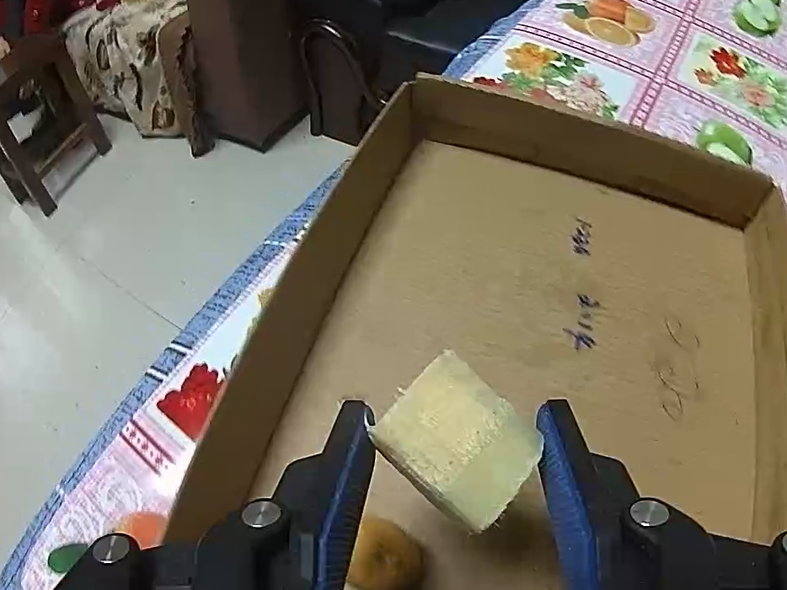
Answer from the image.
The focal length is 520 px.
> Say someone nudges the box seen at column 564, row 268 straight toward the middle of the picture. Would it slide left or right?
left
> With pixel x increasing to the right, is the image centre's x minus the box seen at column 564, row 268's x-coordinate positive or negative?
negative
